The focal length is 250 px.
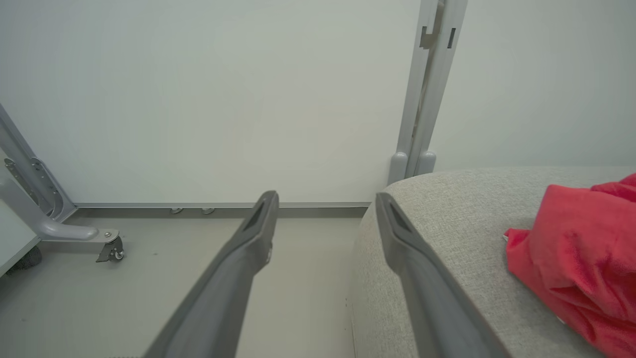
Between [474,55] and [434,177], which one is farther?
[474,55]

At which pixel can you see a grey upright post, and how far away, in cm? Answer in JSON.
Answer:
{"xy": [434, 99], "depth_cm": 52.1}

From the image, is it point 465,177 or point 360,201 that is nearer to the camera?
point 465,177

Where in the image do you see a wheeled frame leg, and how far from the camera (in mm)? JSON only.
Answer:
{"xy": [74, 234], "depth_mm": 593}

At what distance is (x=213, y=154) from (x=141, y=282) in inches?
13.96

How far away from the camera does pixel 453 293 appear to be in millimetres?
62

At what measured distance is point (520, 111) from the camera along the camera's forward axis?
0.53 m

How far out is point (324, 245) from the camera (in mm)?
652

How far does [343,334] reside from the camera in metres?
0.47

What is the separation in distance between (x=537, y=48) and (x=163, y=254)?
97.7cm

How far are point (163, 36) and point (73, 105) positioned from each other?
0.965 ft

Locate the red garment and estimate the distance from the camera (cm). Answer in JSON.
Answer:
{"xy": [572, 248], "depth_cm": 13.1}

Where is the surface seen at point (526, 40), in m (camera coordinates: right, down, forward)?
(0.403, -0.266, 0.448)

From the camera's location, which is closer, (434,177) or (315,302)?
(434,177)

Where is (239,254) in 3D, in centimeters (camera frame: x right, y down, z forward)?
(-2.5, 2.4, 7.7)

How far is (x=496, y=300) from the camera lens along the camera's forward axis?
17.9cm

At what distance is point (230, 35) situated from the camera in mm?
455

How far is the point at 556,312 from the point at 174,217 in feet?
2.83

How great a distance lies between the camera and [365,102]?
52.5 cm

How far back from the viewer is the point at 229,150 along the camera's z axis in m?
0.60
